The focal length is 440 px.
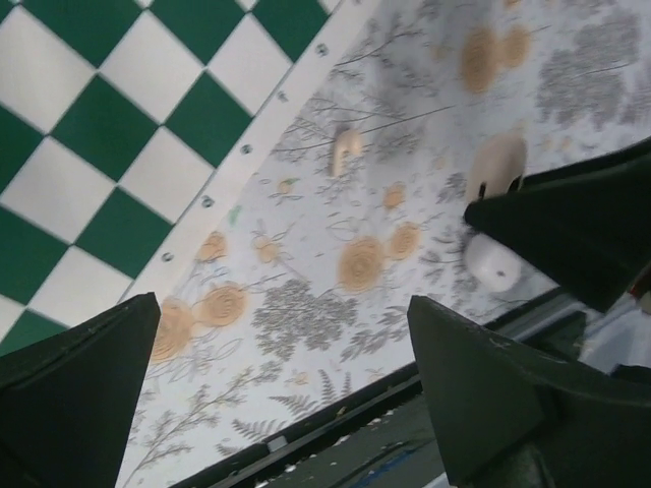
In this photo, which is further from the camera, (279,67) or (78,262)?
(279,67)

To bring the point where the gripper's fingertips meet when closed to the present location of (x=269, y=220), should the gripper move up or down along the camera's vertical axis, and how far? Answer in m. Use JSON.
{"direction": "up", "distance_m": 0.035}

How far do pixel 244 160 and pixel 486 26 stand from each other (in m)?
0.211

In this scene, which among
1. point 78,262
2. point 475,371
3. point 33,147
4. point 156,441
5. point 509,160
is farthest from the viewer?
point 156,441

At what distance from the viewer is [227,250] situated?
10.04 inches

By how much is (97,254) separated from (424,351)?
0.551 feet

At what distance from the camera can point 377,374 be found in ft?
1.194

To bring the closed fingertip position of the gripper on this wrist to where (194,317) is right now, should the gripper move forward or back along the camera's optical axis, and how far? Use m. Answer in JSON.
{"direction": "forward", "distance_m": 0.107}

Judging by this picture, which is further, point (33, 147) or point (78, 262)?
point (78, 262)

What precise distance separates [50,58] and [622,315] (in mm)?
683

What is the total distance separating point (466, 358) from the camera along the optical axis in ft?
0.336

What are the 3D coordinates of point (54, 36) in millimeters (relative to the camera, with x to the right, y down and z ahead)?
(-117, -90, 179)

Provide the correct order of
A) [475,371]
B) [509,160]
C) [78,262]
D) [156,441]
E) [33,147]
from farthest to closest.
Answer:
1. [156,441]
2. [509,160]
3. [78,262]
4. [33,147]
5. [475,371]

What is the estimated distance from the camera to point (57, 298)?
0.679ft

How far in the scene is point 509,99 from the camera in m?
0.362

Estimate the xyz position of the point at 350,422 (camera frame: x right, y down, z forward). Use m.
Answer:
(0.020, 0.149, 0.366)

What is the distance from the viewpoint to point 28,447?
7.1 centimetres

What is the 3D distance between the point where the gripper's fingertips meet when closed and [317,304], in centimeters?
16.0

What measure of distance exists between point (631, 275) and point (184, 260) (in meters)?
0.216

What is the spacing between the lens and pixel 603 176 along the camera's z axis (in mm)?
203

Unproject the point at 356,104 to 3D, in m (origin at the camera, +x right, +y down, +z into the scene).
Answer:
(0.019, -0.088, 0.279)

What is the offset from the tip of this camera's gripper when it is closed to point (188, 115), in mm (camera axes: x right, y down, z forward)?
(-55, -87, 72)

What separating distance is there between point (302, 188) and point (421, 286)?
0.482 ft

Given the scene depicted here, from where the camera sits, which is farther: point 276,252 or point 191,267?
point 276,252

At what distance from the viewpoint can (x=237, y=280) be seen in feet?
0.868

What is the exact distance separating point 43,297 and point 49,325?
0.052 ft

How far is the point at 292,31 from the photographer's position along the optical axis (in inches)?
9.47
